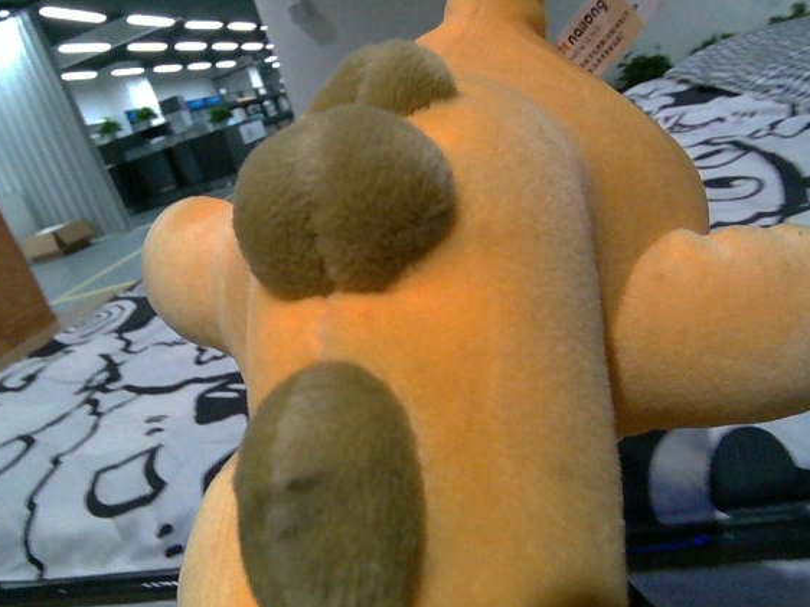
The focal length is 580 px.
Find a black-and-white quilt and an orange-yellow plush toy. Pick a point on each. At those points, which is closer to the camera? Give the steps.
Black-and-white quilt: pixel (65, 469), depth ≈ 47.8 cm
Orange-yellow plush toy: pixel (456, 293), depth ≈ 7.3 cm
Depths: 7.3 < 47.8
Answer: orange-yellow plush toy
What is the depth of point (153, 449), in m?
0.465
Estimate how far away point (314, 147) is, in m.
0.072
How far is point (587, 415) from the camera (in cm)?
7.1
